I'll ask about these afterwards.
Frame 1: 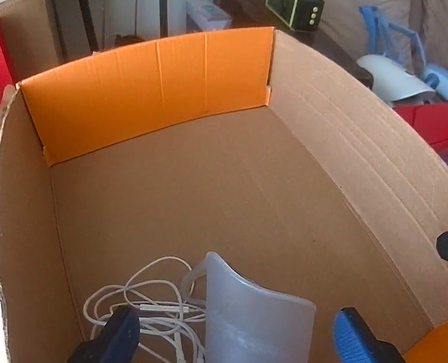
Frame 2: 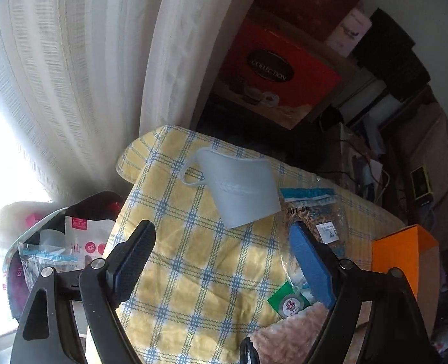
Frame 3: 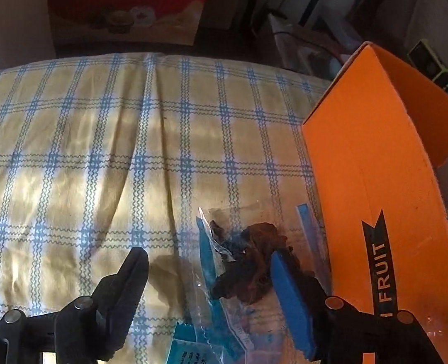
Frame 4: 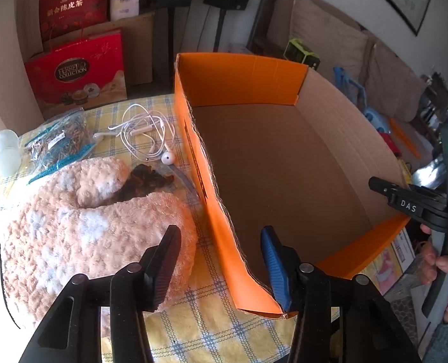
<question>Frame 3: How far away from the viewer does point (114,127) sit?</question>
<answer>0.154 metres.</answer>
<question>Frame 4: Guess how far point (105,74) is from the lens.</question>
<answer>0.442 metres.</answer>
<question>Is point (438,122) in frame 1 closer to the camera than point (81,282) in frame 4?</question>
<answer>No.</answer>
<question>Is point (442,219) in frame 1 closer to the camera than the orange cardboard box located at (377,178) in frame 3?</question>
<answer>No.</answer>
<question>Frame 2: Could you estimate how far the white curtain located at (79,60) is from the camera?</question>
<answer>0.115 metres.</answer>
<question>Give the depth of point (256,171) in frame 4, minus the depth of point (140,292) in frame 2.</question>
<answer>0.113 metres.</answer>
